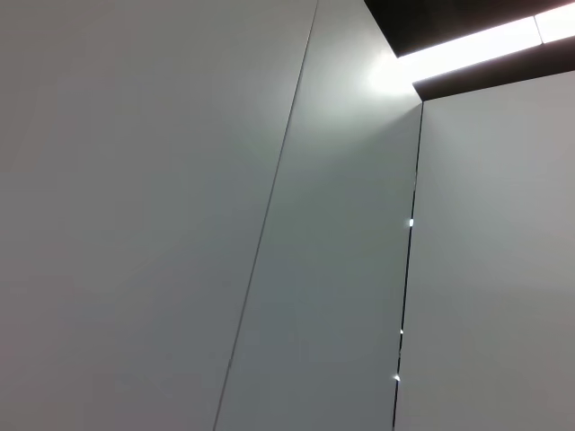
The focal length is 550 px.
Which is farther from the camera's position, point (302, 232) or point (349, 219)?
point (349, 219)

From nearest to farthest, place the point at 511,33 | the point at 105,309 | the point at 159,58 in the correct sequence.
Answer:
the point at 105,309 → the point at 159,58 → the point at 511,33

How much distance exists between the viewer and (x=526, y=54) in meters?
2.477

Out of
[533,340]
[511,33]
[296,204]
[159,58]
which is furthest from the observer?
[511,33]

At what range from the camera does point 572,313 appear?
2.707ft

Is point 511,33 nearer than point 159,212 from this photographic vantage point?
No

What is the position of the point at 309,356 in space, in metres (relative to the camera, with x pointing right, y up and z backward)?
(0.036, -0.180, -0.713)

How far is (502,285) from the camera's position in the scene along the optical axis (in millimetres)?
910

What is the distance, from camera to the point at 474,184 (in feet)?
3.404

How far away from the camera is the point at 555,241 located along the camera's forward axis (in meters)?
0.894

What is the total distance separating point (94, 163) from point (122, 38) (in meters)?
0.118

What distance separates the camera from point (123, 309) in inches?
18.33

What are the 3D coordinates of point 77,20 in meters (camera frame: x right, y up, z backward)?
(-0.164, 0.160, -0.446)

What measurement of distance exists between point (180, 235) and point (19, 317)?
0.172 m

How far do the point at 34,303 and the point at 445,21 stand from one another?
2542mm

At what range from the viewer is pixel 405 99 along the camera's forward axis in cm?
109.4

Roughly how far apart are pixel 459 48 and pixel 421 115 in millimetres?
1477

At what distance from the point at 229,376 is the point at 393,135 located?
0.614 m

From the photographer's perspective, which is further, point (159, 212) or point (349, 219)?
point (349, 219)

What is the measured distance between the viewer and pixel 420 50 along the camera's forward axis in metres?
2.593

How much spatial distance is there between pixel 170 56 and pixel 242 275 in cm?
24.1

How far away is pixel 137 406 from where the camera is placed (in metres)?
0.471

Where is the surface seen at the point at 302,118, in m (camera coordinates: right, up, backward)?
(0.028, 0.134, -0.739)
